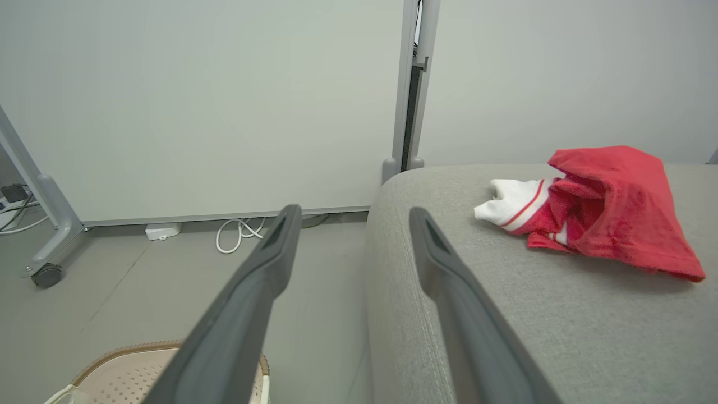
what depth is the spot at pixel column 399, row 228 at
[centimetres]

I'd say 37.9 centimetres.

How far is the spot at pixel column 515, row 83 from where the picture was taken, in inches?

I'd say 26.6 inches.

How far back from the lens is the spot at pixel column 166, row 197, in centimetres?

77.3 centimetres.

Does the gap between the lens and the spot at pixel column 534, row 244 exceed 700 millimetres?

no

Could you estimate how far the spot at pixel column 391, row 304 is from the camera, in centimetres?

Roughly 31.4 centimetres.

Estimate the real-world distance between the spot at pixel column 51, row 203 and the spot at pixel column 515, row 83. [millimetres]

I get 1294 millimetres.

